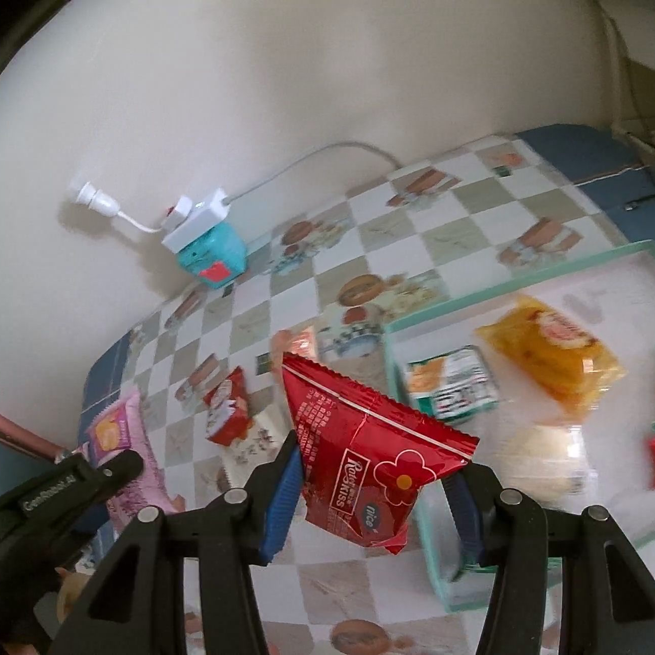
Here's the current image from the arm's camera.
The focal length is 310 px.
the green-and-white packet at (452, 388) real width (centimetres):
6.2
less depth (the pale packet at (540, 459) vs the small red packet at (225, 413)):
pale packet
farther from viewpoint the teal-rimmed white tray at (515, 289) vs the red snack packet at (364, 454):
teal-rimmed white tray
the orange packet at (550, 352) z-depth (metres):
0.183
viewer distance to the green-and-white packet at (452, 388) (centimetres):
21.3
